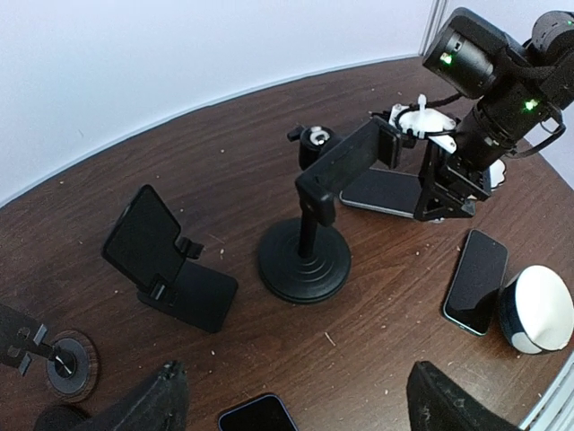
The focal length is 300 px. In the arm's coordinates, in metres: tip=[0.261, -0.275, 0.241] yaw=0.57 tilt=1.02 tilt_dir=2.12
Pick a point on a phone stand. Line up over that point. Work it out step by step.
Phone stand: at (144, 249)
Where the gripper would land: (289, 397)
Error right in the image ≈ -0.122 m
Error up in the image ≈ 0.099 m
Image right, in the arm's axes = (cos(yaw), sin(yaw)) = (cos(0.57), sin(0.57)) = (0.842, 0.540)
Image up, in the arm's axes = (-sin(yaw), cos(yaw)) = (-0.540, 0.842)
Move = error right * image right + error up * image up = -0.122 * (0.842, 0.540) + 0.099 * (-0.540, 0.842) = (-0.156, 0.017) m
New position = tip + move = (0.261, -0.275) + (-0.156, 0.017) = (0.105, -0.258) m
Length of the move = sqrt((-0.156)^2 + 0.017^2) = 0.157 m
Lined up to begin with (within 0.02 m)? 0.157 >= 0.02, so no
